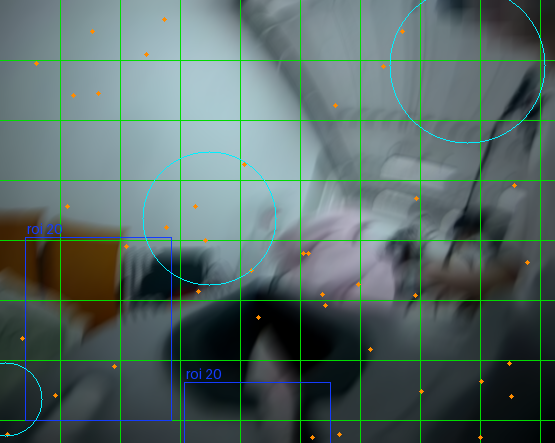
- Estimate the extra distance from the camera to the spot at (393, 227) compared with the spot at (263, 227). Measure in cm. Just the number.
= 365
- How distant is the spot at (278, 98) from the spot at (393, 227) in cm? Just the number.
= 579
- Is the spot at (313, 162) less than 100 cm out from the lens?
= no
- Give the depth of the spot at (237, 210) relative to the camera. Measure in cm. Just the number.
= 154
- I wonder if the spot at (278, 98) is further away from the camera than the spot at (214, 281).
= yes
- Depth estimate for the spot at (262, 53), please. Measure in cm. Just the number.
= 115
